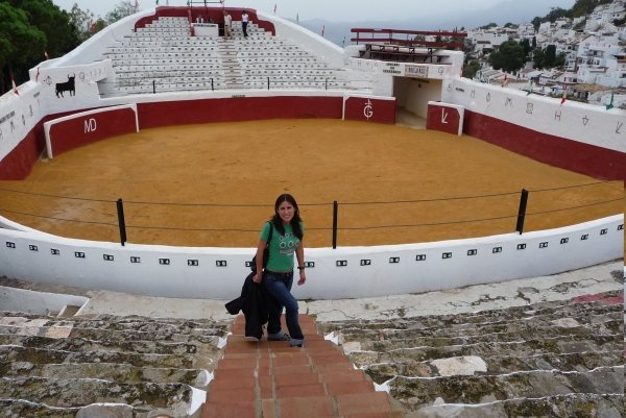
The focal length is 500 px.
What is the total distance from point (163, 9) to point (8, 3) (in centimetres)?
684

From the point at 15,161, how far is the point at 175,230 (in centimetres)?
535

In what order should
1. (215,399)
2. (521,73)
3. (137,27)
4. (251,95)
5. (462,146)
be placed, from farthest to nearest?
1. (521,73)
2. (137,27)
3. (251,95)
4. (462,146)
5. (215,399)

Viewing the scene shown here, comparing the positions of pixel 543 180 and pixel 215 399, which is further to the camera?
pixel 543 180

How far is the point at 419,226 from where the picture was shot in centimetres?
838

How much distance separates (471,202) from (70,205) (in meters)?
7.51

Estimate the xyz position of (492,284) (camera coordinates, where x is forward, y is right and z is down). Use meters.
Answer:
(6.87, 2.48, 1.04)

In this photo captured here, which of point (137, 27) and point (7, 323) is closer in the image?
point (7, 323)

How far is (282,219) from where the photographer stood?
4.22 m

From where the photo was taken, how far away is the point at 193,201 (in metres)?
9.54

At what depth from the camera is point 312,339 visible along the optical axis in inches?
193

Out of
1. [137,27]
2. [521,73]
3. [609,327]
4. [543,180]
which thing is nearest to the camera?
[609,327]

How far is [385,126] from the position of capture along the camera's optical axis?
56.1ft

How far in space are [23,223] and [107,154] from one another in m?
5.36

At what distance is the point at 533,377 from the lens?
325cm

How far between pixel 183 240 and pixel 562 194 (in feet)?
24.9

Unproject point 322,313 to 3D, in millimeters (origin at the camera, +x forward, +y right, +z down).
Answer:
(6238, 124, 1307)

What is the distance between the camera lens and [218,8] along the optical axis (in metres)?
24.6

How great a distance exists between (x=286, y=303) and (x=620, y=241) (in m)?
5.71

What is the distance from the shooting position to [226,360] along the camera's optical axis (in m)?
4.07

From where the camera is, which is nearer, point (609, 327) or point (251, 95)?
point (609, 327)

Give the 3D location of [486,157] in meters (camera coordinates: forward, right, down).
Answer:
(13.32, 4.65, -1.37)

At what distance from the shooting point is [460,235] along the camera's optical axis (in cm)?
804
